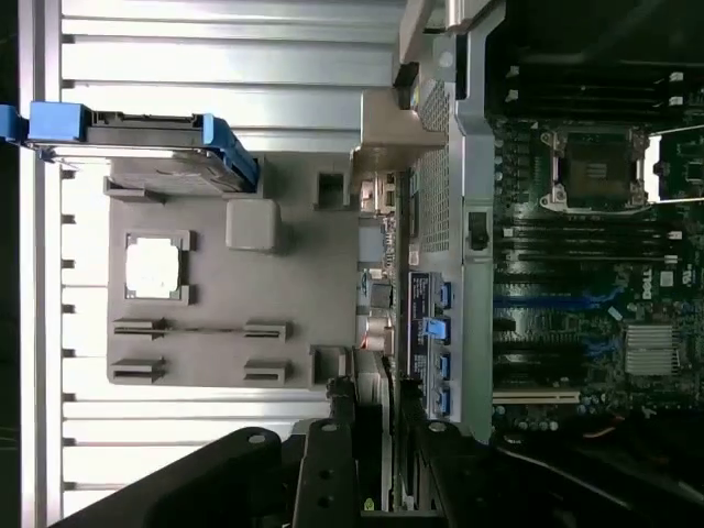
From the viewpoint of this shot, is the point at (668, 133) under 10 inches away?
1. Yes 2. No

2

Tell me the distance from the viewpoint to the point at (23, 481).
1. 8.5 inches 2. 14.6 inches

2

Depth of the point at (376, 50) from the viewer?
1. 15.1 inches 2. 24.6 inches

1

